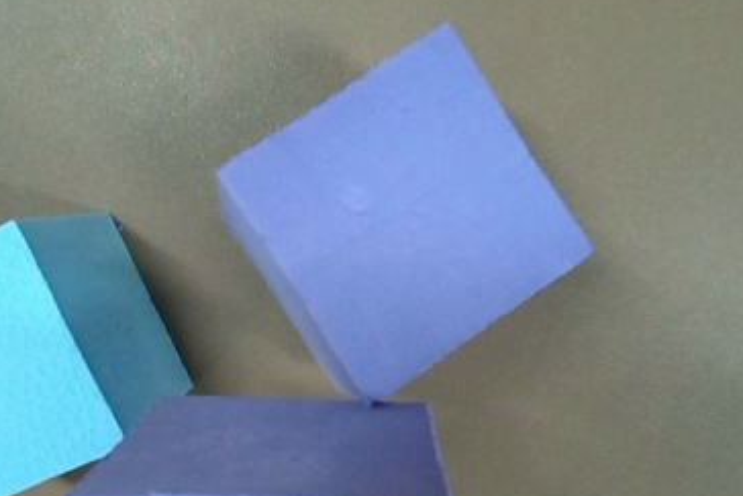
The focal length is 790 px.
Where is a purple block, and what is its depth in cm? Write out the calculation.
Location: (397, 217)
Edges: (325, 102), (473, 333)
Apparent size = sqrt((473 - 325)^2 + (333 - 102)^2) = 274 px
Real size ≈ 5.9 cm
Depth = focal length * real size / apparent size = 790 * 5.9 / 274 = 17.0 cm
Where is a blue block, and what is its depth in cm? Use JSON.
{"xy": [3, 366], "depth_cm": 18.9}
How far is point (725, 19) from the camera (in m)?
0.22
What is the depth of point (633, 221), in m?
0.23
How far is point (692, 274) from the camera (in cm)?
23.1
